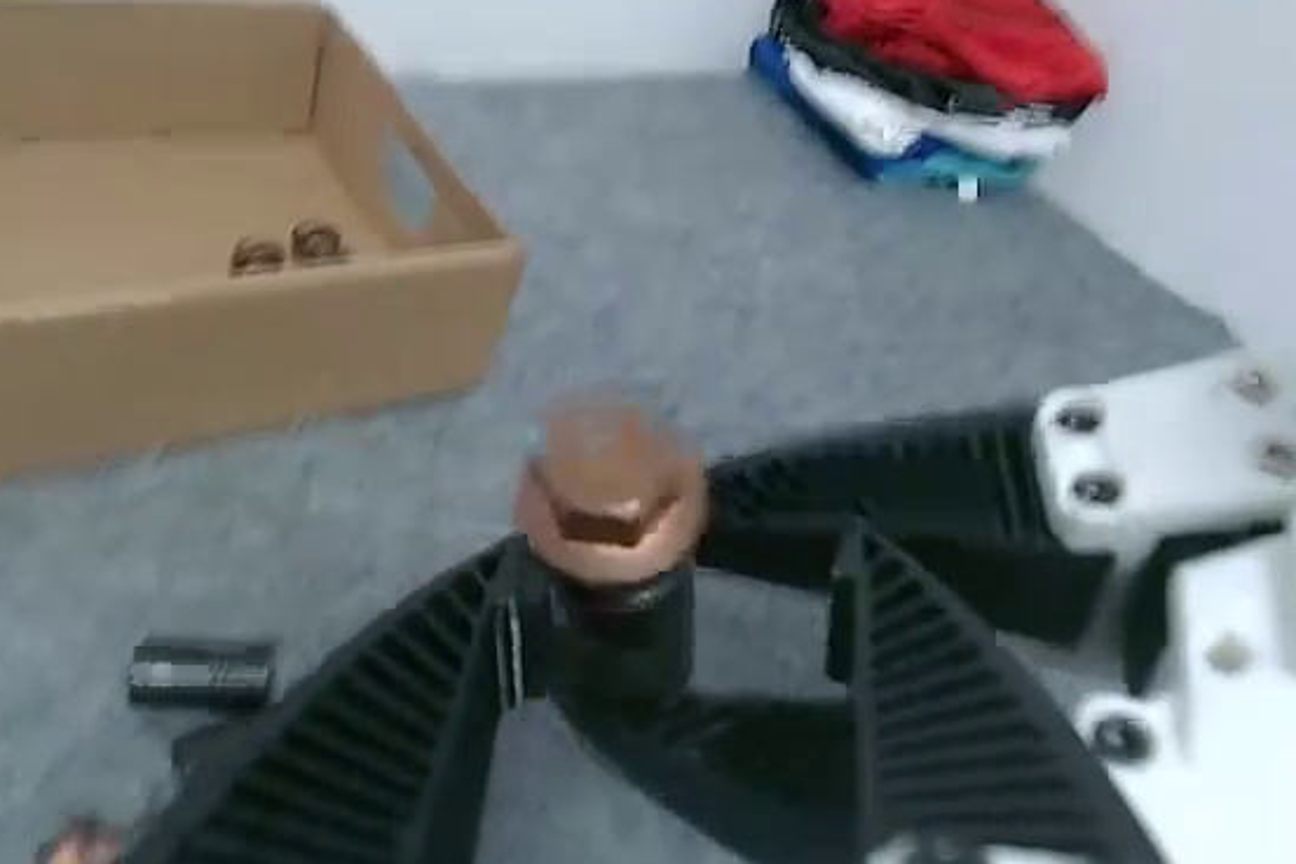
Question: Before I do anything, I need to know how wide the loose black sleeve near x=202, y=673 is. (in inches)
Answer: 0.7 in.

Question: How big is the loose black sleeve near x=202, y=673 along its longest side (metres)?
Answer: 0.036 m.

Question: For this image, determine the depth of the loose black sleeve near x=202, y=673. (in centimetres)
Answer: 27.8 cm.

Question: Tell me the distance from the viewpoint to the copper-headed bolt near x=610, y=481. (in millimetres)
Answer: 121 mm.

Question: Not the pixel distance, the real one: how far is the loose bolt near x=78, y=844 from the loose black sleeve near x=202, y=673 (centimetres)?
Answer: 5.1 cm.

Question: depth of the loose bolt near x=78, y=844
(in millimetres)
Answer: 236 mm.

